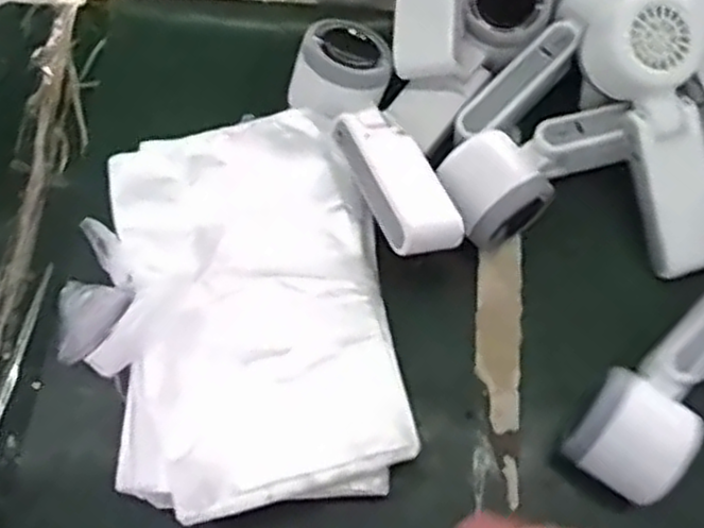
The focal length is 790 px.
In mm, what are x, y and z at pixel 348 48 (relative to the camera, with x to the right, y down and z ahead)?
(-2, -135, 494)

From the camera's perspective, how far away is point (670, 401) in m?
0.42

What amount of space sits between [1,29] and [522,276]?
0.42 meters

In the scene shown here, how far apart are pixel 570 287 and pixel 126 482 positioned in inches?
11.14

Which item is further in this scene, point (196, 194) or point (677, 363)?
point (196, 194)

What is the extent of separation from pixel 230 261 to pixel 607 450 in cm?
23.1

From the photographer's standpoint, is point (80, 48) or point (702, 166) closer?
point (702, 166)

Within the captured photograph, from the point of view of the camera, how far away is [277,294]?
1.447 feet

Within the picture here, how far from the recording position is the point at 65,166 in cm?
53.4

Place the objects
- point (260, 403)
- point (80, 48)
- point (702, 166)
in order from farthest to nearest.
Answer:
point (80, 48), point (702, 166), point (260, 403)

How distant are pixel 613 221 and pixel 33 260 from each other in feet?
1.22

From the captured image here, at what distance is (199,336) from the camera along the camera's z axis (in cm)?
43.0

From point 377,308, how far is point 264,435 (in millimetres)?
95

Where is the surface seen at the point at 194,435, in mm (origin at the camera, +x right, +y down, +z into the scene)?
(-82, 89, 413)

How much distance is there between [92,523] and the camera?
46.0 centimetres

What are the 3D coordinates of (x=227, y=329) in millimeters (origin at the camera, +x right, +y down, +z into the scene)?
(-67, 36, 430)

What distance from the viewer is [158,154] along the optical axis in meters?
0.48

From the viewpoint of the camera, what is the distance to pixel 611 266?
0.48m

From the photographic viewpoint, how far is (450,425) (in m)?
0.46

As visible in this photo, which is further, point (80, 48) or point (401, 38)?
point (80, 48)

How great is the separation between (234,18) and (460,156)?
220mm

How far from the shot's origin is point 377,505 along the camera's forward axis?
1.480 feet

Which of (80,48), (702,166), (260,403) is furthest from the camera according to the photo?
(80,48)
